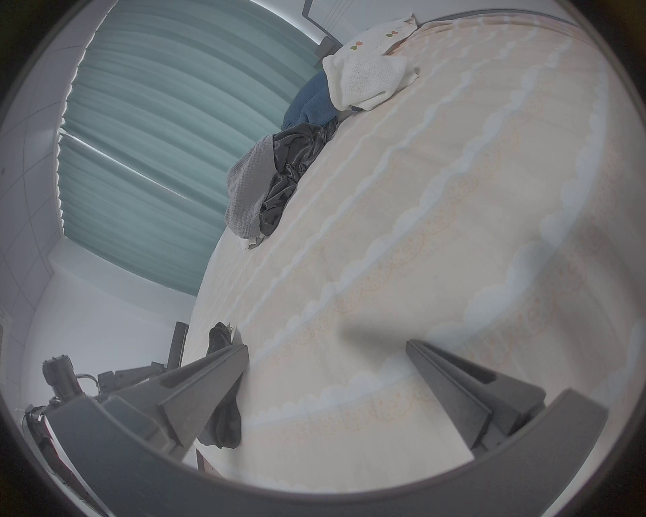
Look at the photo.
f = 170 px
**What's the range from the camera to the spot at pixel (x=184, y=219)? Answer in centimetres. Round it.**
151 centimetres

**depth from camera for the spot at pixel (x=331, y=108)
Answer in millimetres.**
264 millimetres

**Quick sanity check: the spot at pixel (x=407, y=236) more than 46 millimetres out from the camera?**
yep

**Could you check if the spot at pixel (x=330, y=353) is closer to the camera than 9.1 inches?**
yep

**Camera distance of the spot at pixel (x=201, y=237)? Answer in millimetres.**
1711 millimetres

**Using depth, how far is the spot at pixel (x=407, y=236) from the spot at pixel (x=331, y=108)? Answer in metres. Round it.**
0.31 metres

